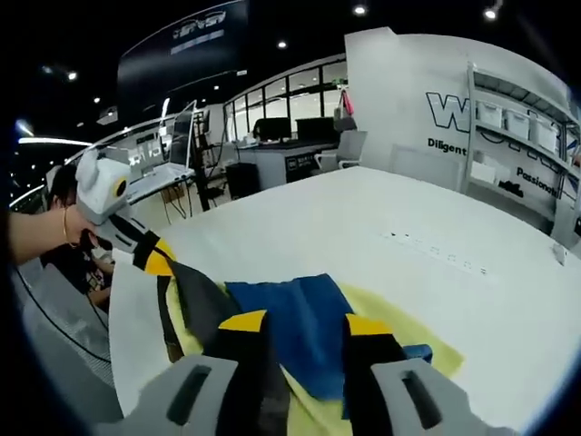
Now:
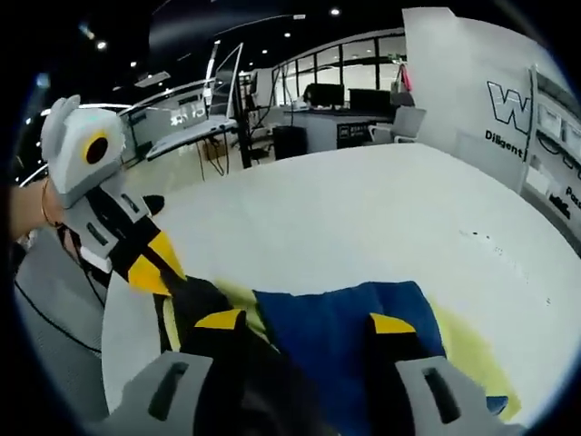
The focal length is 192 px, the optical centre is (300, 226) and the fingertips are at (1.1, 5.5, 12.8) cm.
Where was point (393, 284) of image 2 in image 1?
[312, 277]
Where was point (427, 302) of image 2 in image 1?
[336, 285]
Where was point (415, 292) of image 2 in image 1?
[327, 280]
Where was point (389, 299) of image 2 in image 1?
[309, 287]
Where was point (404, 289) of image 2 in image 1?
[319, 279]
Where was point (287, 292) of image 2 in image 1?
[245, 281]
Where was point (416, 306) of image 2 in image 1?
[327, 289]
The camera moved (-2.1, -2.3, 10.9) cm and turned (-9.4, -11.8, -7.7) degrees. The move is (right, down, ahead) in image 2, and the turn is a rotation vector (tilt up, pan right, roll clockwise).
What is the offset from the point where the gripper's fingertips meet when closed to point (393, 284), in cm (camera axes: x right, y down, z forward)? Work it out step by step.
Match in image 1: (312, 277)
Lens distortion: too large to triangulate
Depth by eye ≈ 16.0 cm
Right of the camera ≈ 8.8 cm
Down from the camera ≈ 5.5 cm
Offset = (right, down, depth) - fingertips = (8.8, 5.5, 16.0) - (1.1, 5.5, 12.8) = (7.7, 0.0, 3.2) cm
Between the fingers? no
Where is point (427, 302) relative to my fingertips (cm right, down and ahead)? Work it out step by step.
Match in image 1: (336, 285)
Lens distortion: too large to triangulate
Depth by eye ≈ 13.3 cm
Right of the camera ≈ 11.2 cm
Down from the camera ≈ 6.7 cm
Offset = (right, down, depth) - fingertips = (11.2, 6.7, 13.3) - (1.1, 5.5, 12.8) = (10.1, 1.2, 0.5) cm
Between the fingers? no
